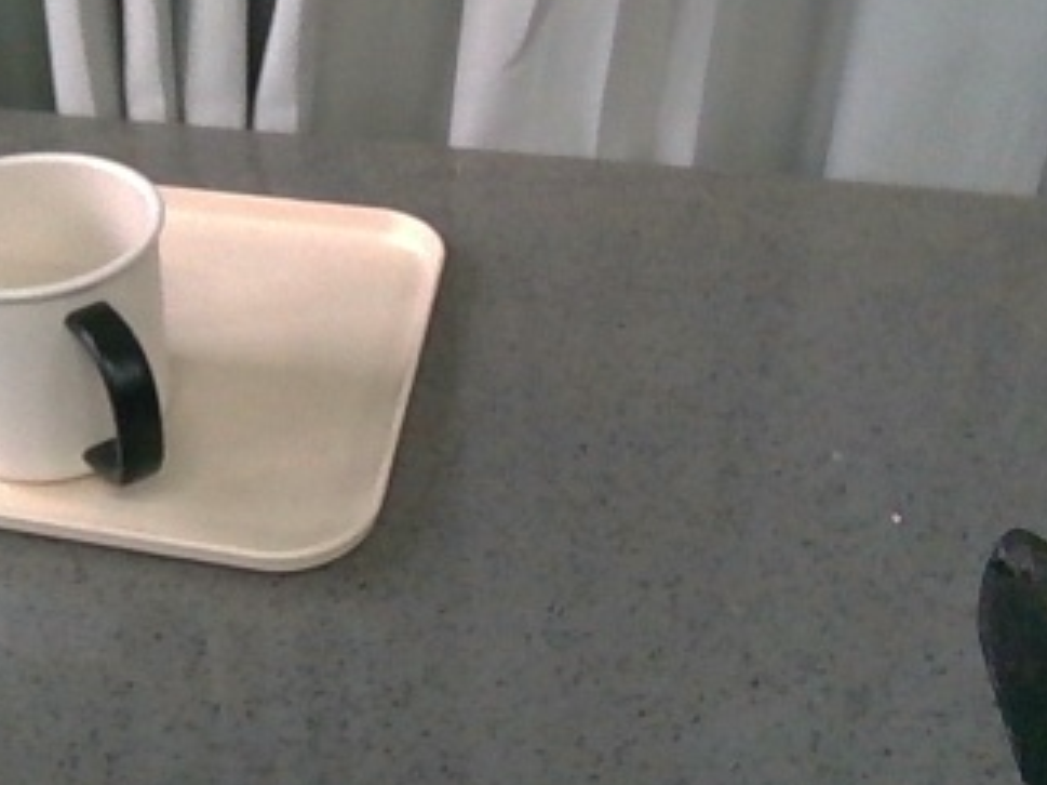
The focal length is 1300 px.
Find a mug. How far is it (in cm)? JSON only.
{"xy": [27, 257], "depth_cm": 47.7}
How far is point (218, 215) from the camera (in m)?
0.622
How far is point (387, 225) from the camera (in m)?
0.599
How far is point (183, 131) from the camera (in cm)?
70.8
